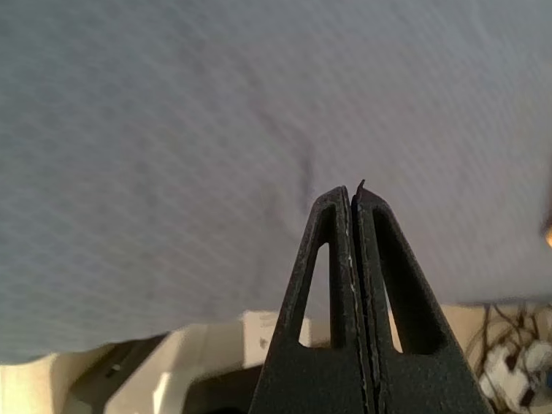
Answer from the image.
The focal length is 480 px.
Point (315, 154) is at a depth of 23 centimeters.
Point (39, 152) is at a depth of 17 centimeters.
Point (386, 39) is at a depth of 25 centimeters.
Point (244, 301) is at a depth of 25 centimeters.
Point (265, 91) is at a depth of 21 centimeters.
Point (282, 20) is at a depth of 21 centimeters.
